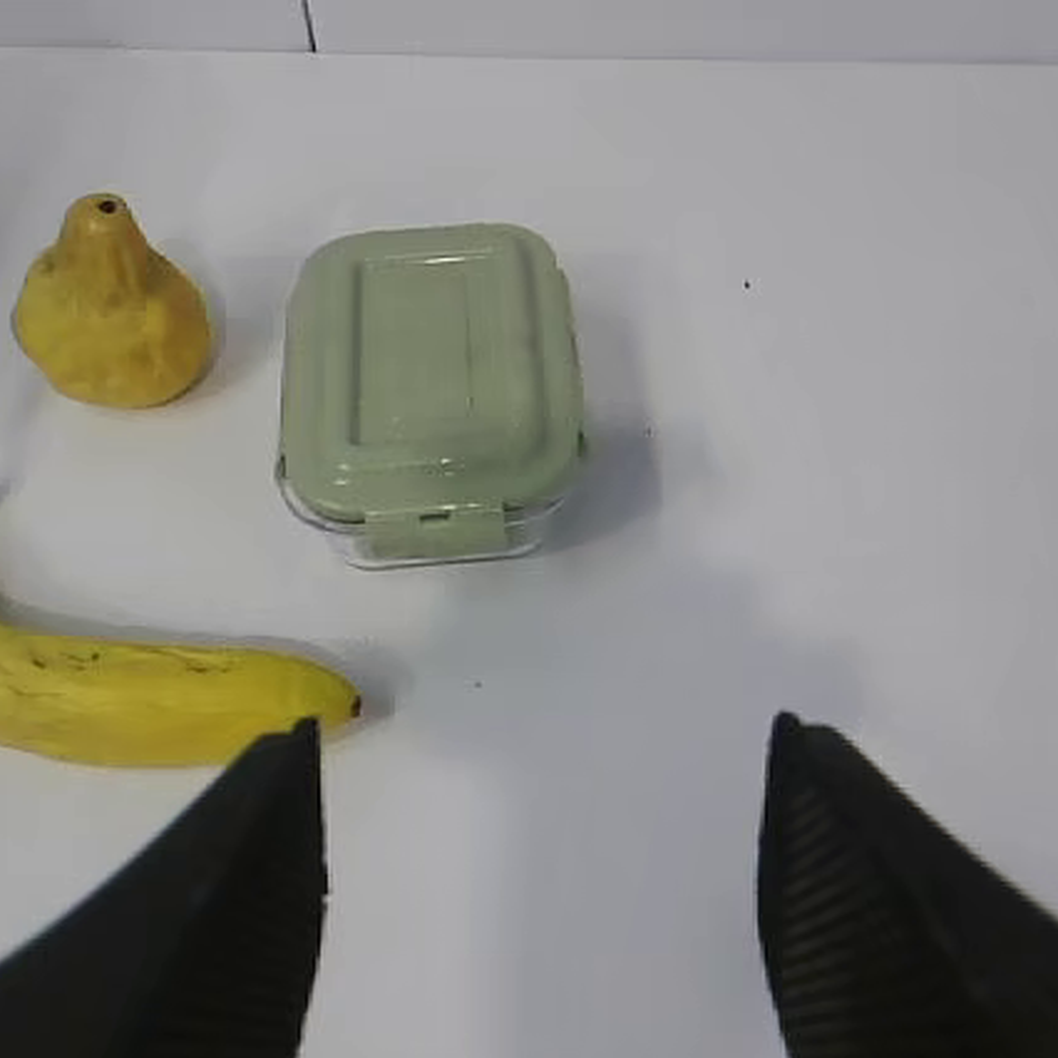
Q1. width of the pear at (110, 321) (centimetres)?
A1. 7 centimetres

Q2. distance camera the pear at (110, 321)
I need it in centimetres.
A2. 47 centimetres

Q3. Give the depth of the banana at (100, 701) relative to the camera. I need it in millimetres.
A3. 388 millimetres

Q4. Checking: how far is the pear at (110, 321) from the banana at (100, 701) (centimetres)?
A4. 16 centimetres

